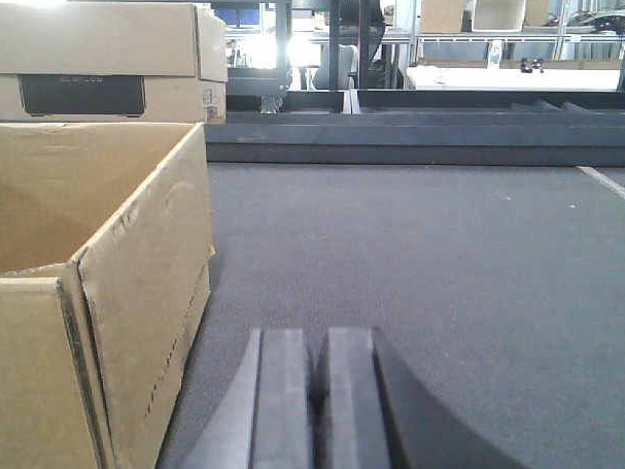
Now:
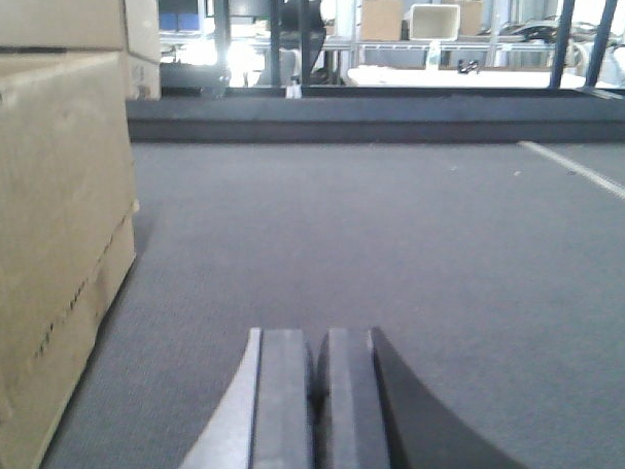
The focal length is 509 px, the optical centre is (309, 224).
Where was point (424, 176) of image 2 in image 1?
[478, 208]
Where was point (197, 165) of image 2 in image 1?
[260, 190]
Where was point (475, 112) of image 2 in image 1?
[533, 137]
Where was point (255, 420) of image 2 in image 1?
on the gripper
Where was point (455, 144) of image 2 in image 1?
[512, 168]
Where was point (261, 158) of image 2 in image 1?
[319, 182]
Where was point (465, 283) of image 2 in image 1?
[512, 336]
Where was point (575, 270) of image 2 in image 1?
[621, 325]
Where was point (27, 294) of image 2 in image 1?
[141, 367]
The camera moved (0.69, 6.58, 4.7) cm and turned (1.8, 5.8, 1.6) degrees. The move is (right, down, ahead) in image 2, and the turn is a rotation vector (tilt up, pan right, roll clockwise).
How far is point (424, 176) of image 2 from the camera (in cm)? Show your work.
In image 1: (478, 208)
Lens distortion: small
With the camera's turn undone = (478, 208) rotated by (-1.8, -5.8, -1.6) degrees = (422, 220)
Disparity in y = 220 − 176 = 44 px
Pixels from centre = 220 − 224 = -4 px
Depth = (focal length × move down − pixels from centre × move ahead) ÷ disparity = (509 × 6.58 − (-4) × 4.7) ÷ 44 = (3349.22 − (-18.8)) ÷ 44 = 3368.02 ÷ 44 = 76.5 cm
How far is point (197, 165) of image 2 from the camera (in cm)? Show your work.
In image 1: (260, 190)
Lens distortion: small
With the camera's turn undone = (260, 190) rotated by (-1.8, -5.8, -1.6) degrees = (207, 208)
Disparity in y = 208 − 165 = 43 px
Pixels from centre = 208 − 224 = -16 px
Depth = (focal length × move down − pixels from centre × move ahead) ÷ disparity = (509 × 6.58 − (-16) × 4.7) ÷ 43 = (3349.22 − (-75.2)) ÷ 43 = 3424.42 ÷ 43 = 79.6 cm
